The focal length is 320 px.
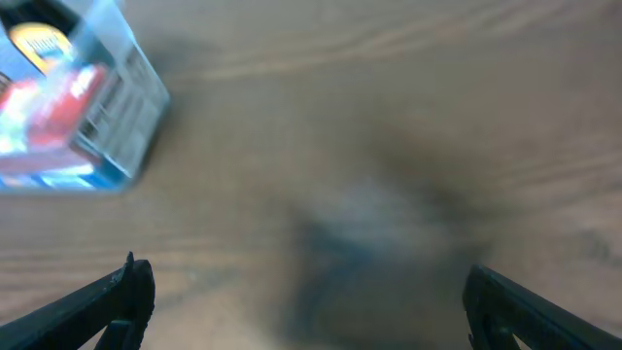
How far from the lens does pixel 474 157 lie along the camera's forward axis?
0.210 m

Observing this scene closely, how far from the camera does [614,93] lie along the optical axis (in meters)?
0.217

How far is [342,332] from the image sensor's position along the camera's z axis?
17.0 centimetres

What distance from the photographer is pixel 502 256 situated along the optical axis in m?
0.176

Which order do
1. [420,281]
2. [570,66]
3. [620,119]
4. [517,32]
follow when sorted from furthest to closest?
[517,32] → [570,66] → [620,119] → [420,281]

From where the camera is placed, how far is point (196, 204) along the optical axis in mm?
228

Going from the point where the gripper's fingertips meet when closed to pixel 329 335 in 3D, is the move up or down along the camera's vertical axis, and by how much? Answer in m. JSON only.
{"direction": "down", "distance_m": 0.053}

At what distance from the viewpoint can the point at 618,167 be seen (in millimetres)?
190

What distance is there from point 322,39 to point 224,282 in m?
0.232

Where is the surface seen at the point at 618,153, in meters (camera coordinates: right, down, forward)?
(0.193, -0.013, 0.195)

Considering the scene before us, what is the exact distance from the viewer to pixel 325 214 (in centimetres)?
20.8

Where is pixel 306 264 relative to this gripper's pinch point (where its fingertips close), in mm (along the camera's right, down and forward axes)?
(-1, 21, 98)

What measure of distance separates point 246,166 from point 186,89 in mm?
116

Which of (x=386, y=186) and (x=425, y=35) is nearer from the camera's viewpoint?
(x=386, y=186)

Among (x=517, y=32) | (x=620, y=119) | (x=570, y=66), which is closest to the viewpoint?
(x=620, y=119)

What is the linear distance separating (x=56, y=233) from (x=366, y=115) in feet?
0.829

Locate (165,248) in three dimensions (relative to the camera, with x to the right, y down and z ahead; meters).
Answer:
(-0.097, 0.051, 0.214)

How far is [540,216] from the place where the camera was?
18.3 cm

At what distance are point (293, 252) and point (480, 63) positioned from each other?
209 mm

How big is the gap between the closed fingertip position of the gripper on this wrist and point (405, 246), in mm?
110

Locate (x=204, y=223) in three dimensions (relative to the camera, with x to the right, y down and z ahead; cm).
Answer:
(-7.2, 3.4, 21.9)

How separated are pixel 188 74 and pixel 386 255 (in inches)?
9.88

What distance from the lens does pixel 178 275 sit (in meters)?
0.203

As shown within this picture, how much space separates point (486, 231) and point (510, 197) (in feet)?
0.094

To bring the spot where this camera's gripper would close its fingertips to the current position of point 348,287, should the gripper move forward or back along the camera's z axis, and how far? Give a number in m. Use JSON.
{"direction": "forward", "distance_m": 0.087}

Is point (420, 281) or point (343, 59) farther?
point (343, 59)

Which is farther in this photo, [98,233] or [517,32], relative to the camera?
[517,32]
